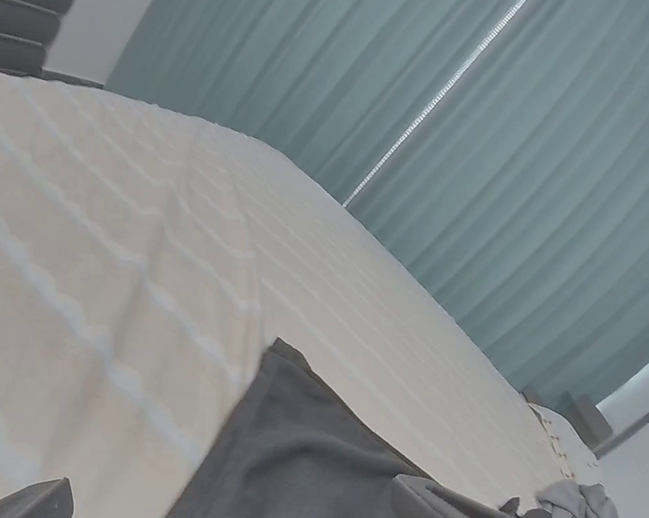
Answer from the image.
What depth does the camera see pixel (404, 14) at? Tell me briefly.
Depth: 149 centimeters.
Can you tell how far pixel (426, 276) is from the camera? Tell me briefly.
About 167 centimeters.
Pixel (142, 331) nearer to the lens than pixel (95, 514)? Yes or no?
no
Depth reading at pixel (401, 102)? Tell me briefly.
About 157 centimeters.
